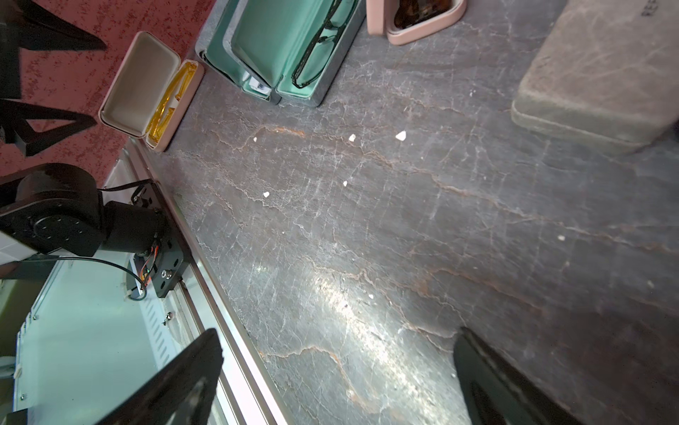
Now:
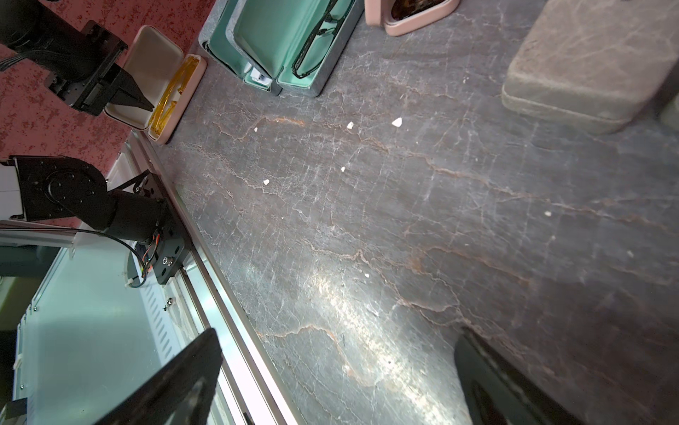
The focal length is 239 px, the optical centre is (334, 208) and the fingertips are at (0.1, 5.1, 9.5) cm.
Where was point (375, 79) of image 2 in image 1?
[377, 90]
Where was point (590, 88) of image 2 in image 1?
[609, 109]
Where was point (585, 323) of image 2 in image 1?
[602, 356]
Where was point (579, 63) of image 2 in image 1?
[596, 83]
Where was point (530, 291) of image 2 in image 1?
[543, 320]
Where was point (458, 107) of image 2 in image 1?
[465, 121]
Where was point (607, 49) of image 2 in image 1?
[626, 68]
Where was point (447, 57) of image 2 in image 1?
[453, 68]
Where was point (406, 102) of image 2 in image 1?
[410, 115]
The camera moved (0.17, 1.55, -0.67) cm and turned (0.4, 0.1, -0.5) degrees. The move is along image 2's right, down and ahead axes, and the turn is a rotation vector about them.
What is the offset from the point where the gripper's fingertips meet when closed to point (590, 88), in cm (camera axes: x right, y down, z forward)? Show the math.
Match in image 1: (609, 109)
Lens distortion: small
Without the rotation = (609, 109) rotated by (-0.4, -0.1, 0.5) degrees = (608, 114)
Disparity in y = 114 − 88 = 26 px
Pixels from centre = 114 − 208 = -94 px
Depth = (focal length × move down − pixels from centre × move ahead) ÷ disparity = (239 × 1.55 − (-94) × (-0.67)) ÷ 26 = (370.45 − 62.98) ÷ 26 = 307.47 ÷ 26 = 11.8 cm
Right of the camera ≈ 12.7 cm
Down from the camera ≈ -5.6 cm
Offset = (right, down, depth) − fingertips = (12.7, -5.6, 11.8) − (0.1, 5.1, 9.5) = (12.6, -10.7, 2.3) cm
Would the fingertips close on that exact spot? no
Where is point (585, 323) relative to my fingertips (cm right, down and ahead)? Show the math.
Match in image 1: (602, 356)
Lens distortion: small
Without the rotation = (602, 356) rotated by (-0.4, -0.1, 0.5) degrees = (601, 360)
Disparity in y = 360 − 323 = 37 px
Pixels from centre = 360 − 208 = 152 px
Depth = (focal length × move down − pixels from centre × move ahead) ÷ disparity = (239 × 1.55 − 152 × (-0.67)) ÷ 37 = (370.45 − (-101.84)) ÷ 37 = 472.29 ÷ 37 = 12.8 cm
Right of the camera ≈ 13.5 cm
Down from the camera ≈ 5.7 cm
Offset = (right, down, depth) − fingertips = (13.5, 5.7, 12.8) − (0.1, 5.1, 9.5) = (13.4, 0.6, 3.3) cm
Would the fingertips close on that exact spot? no
